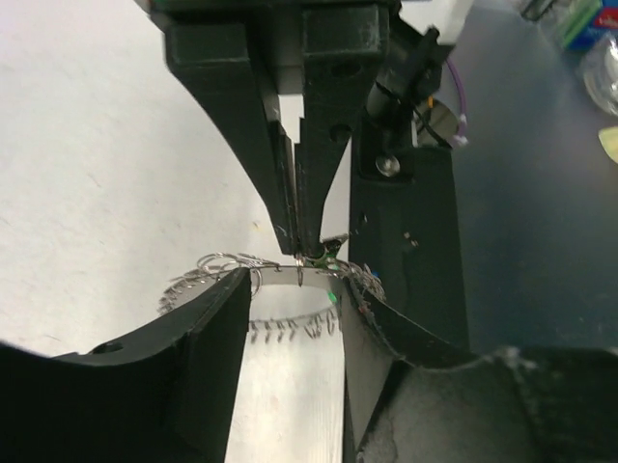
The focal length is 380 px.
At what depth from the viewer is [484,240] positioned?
0.456 meters

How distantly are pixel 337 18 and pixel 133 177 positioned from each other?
0.406 meters

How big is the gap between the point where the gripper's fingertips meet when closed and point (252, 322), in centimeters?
25.8

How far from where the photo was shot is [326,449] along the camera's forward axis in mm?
353

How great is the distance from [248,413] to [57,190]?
1.062 feet

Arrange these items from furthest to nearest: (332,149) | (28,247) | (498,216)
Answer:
1. (498,216)
2. (28,247)
3. (332,149)

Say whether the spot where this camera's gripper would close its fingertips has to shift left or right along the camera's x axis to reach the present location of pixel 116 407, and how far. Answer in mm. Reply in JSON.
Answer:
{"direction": "left", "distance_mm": 22}

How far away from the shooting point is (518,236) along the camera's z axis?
1.518 ft

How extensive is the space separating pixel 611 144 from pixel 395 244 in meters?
0.365

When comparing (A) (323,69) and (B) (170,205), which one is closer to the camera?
(A) (323,69)

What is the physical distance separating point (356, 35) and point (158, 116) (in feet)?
1.458

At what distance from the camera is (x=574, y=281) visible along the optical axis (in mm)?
446

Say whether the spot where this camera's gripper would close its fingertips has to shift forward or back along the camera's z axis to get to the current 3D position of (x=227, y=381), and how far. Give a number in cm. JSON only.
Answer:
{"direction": "back", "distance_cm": 4.1}

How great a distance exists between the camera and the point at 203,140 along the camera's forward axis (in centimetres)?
47.1

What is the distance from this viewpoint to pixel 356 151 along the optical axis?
48.4 centimetres

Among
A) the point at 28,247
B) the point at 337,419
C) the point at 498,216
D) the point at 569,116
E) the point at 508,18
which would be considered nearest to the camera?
the point at 337,419

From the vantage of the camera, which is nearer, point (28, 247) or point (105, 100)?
point (28, 247)

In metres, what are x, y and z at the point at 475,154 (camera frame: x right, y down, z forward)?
(0.225, -0.108, 0.505)

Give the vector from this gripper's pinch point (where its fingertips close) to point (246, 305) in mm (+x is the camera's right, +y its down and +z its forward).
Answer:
(-17, 8, -13)

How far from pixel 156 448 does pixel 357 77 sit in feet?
0.320

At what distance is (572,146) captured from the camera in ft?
1.727

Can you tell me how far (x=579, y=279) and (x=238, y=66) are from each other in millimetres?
498

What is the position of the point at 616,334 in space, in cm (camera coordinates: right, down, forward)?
(35.1, 11.2, 42.5)

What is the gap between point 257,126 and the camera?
0.408ft

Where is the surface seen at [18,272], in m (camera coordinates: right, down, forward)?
(-0.297, 0.038, 0.387)

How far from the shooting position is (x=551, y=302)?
1.421 ft
